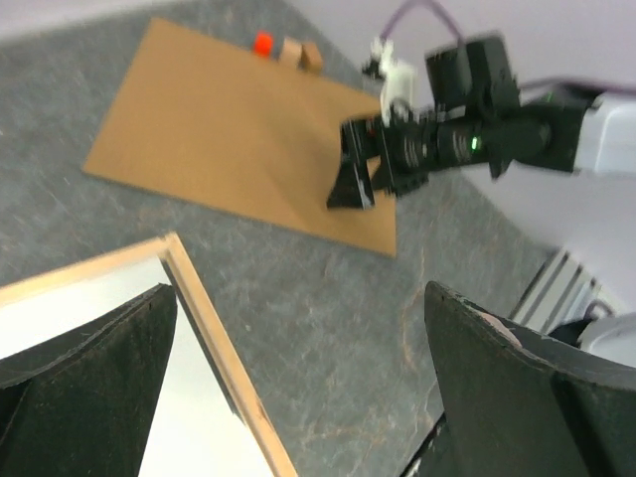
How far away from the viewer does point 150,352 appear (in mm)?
122

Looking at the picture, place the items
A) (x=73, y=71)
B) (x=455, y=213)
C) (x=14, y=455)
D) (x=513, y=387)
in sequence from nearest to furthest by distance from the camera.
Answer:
(x=14, y=455)
(x=513, y=387)
(x=73, y=71)
(x=455, y=213)

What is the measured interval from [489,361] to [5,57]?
25.49 inches

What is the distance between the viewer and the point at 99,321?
10.5cm

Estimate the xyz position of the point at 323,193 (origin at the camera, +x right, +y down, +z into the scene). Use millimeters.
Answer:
(7, -63, 600)

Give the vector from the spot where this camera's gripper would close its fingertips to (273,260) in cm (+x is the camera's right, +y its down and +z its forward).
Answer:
(-4.7, 0.8, 37.2)

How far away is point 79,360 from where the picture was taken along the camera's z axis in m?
0.08

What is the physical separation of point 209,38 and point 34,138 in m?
0.31

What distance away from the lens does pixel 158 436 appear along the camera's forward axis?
1.275 ft

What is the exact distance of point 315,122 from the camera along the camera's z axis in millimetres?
660

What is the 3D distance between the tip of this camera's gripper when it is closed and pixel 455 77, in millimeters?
325

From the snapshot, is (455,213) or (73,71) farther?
(455,213)

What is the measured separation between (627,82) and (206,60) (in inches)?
22.64

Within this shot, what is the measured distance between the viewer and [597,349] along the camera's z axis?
40.8cm

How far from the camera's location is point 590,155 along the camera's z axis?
0.34m

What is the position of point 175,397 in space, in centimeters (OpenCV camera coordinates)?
(-13.8, 15.4, 40.8)

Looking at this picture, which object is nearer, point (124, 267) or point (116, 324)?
point (116, 324)

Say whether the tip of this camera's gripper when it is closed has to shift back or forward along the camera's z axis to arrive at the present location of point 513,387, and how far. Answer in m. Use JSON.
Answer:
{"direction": "back", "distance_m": 0.062}

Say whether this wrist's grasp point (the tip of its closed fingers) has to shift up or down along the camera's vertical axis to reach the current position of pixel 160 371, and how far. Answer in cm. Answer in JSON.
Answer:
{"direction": "down", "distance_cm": 2.2}

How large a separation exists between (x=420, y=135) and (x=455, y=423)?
1.224 ft

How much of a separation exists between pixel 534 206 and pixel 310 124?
39.7 centimetres

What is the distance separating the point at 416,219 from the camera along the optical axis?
0.65 meters

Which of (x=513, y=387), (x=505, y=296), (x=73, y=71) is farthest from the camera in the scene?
(x=505, y=296)

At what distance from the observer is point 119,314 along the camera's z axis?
0.362 feet

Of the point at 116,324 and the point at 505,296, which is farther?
the point at 505,296

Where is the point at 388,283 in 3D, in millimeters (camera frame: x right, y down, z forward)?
(92, 59, 568)

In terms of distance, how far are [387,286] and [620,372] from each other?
0.49 meters
